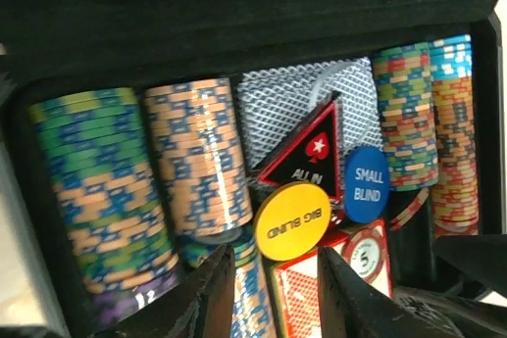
(1) aligned with the case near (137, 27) within 3 centimetres?
Solution: No.
(2) distance gripper fingertips→the yellow button?
Solution: About 8 centimetres from the yellow button.
(3) Quick one: depth of the case?
Solution: I'd estimate 15 centimetres.
